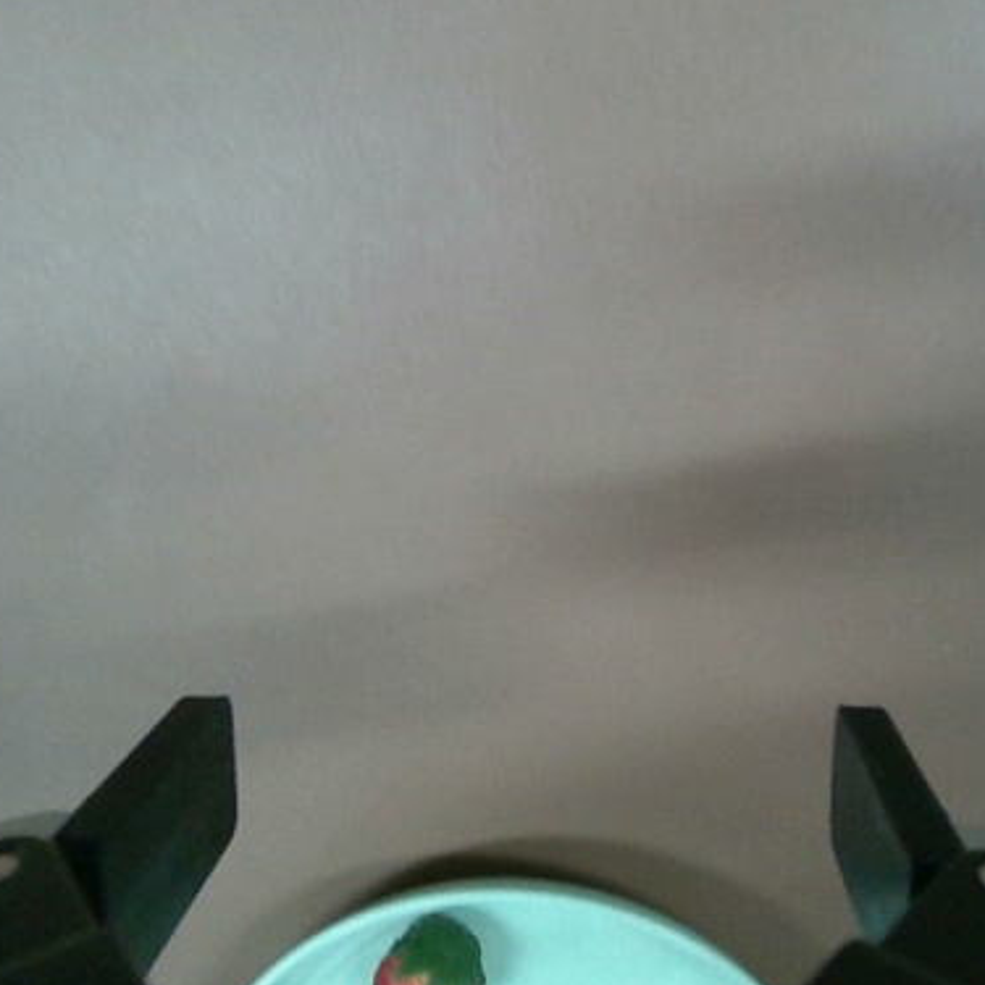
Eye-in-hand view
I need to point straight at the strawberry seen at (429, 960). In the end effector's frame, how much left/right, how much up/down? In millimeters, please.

39 left, 115 down

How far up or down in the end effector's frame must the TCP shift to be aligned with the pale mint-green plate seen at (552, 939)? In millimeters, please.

120 down

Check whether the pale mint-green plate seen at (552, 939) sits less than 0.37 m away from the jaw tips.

yes

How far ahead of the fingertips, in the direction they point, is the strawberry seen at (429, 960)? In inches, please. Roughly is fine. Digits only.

5

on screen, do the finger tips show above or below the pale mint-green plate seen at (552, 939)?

above

